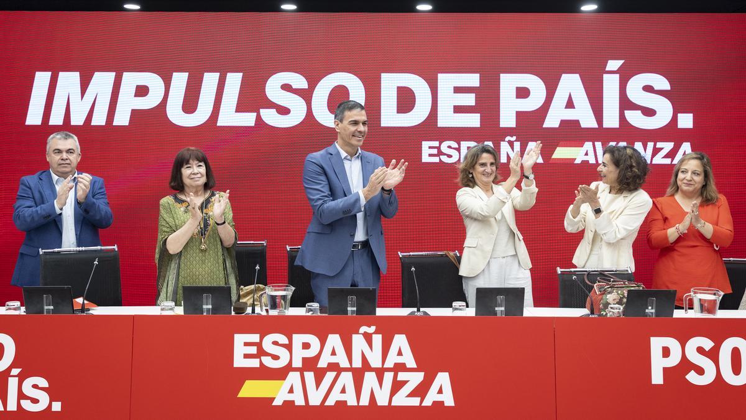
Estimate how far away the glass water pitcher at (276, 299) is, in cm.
262.3
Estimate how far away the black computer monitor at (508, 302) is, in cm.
249.6
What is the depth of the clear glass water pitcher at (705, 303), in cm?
256.4
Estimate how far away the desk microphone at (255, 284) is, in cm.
268.0
